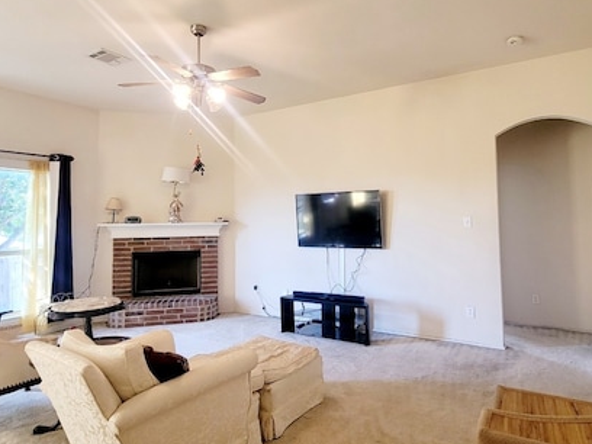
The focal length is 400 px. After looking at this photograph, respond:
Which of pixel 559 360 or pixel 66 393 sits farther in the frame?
pixel 559 360

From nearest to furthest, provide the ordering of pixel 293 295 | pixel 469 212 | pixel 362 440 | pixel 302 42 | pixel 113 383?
pixel 113 383 < pixel 362 440 < pixel 302 42 < pixel 469 212 < pixel 293 295

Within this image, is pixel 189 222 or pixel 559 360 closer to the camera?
pixel 559 360

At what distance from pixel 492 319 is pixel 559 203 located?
1.75m

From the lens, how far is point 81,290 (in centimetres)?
556

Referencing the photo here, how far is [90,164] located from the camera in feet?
18.5

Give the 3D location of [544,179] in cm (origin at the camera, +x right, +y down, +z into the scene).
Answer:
(307, -54, 475)

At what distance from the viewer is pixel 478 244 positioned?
4.20 metres

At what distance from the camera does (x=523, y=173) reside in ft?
16.1

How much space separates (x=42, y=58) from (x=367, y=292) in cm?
423

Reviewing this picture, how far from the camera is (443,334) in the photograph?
14.6ft

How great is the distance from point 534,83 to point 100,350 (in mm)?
4280

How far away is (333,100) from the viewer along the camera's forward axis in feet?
17.1

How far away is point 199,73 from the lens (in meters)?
3.10

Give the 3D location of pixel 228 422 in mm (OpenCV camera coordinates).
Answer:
(-359, 1091, 2308)

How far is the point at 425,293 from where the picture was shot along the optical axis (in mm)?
4549

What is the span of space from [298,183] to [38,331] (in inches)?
142

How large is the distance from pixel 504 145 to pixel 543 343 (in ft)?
7.90

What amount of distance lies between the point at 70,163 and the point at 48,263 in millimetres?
1281

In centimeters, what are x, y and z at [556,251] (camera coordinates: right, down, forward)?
(317, 35, 472)

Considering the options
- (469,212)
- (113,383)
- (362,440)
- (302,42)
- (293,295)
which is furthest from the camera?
(293,295)

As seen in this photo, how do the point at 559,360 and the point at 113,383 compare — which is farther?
the point at 559,360

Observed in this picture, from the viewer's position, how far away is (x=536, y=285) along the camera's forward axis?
16.0 ft
